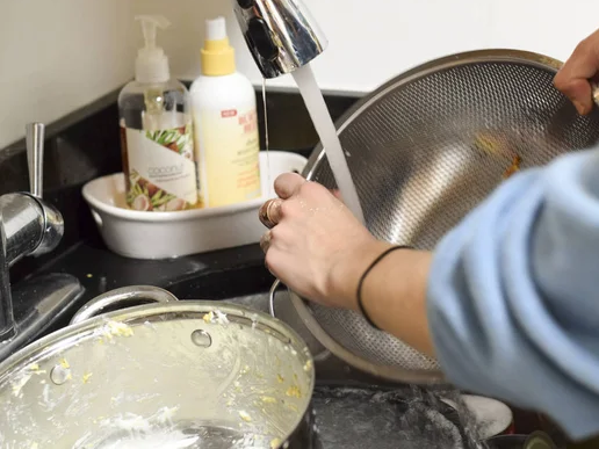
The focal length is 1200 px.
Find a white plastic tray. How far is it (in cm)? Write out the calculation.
Location: (180, 223)
Endpoints: (99, 230), (303, 167)
Apparent span = √((303 - 99)² + (230 - 167)²) = 214 px
Physical span ≈ 21.4 cm
Distance from the camera = focal length · physical span / apparent span = 1200 · 21.4 / 214 = 120.0 cm
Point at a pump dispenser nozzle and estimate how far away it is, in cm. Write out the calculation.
Location: (151, 51)
Endpoints: (151, 15), (152, 82)
Apparent span = √((152 - 151)² + (82 - 15)²) = 67 px
Physical span ≈ 6.6 cm
Distance from the camera = focal length · physical span / apparent span = 1200 · 6.6 / 67 = 118.2 cm
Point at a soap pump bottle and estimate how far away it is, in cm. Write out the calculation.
Location: (156, 131)
Endpoints: (146, 15), (163, 210)
Apparent span = √((163 - 146)² + (210 - 15)²) = 196 px
Physical span ≈ 19.5 cm
Distance from the camera = focal length · physical span / apparent span = 1200 · 19.5 / 196 = 119.4 cm
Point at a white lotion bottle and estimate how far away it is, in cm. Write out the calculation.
Location: (225, 124)
Endpoints: (216, 20), (232, 203)
Apparent span = √((232 - 216)² + (203 - 20)²) = 184 px
Physical span ≈ 18.4 cm
Distance from the camera = focal length · physical span / apparent span = 1200 · 18.4 / 184 = 120.0 cm
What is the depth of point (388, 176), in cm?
113.7
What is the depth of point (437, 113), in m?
1.127
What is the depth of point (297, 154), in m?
1.297
